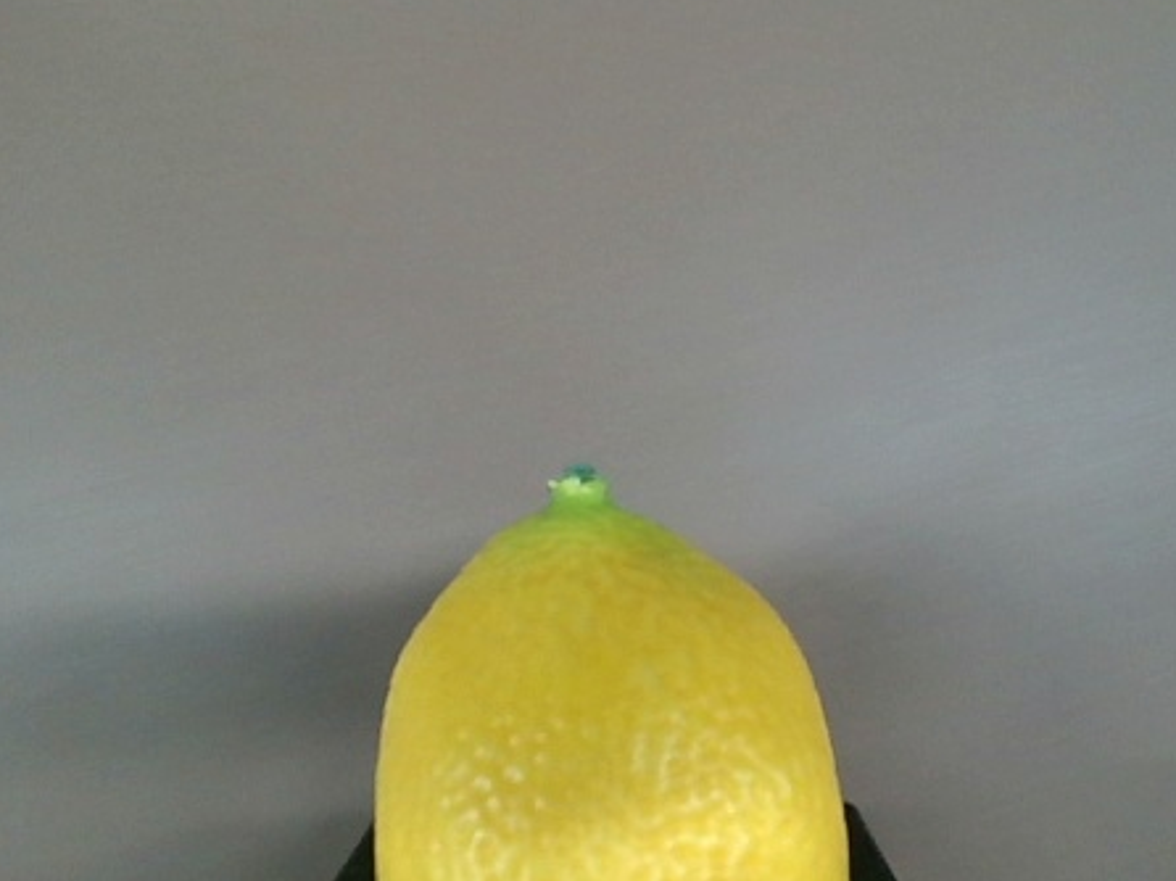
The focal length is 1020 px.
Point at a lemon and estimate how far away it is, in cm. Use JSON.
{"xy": [613, 861], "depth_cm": 10.1}
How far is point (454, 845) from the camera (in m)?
0.105
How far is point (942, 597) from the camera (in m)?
0.207
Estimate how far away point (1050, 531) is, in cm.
20.6
